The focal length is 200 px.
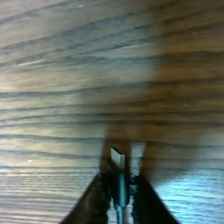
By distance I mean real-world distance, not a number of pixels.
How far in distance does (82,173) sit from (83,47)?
0.061 metres

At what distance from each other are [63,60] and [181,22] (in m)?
0.044

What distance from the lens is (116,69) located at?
0.074 meters

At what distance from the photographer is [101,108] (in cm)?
8.3

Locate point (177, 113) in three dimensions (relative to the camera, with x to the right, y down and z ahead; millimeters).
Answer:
(25, 1, 75)

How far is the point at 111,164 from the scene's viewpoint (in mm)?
92

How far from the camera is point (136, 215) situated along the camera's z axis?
0.084 meters

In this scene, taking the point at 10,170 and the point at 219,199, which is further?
the point at 10,170

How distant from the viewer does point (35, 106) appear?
91 millimetres

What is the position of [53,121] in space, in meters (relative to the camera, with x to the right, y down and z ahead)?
(-0.026, 0.004, 0.092)

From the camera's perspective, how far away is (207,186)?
0.087 m

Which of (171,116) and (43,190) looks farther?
(43,190)

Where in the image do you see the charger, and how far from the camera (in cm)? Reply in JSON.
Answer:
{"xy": [118, 159], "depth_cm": 8.9}

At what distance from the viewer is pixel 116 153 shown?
8.9 cm

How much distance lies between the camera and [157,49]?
0.067 metres

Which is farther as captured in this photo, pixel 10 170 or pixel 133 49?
pixel 10 170

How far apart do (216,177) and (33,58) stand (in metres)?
0.090

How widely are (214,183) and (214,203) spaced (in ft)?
0.040
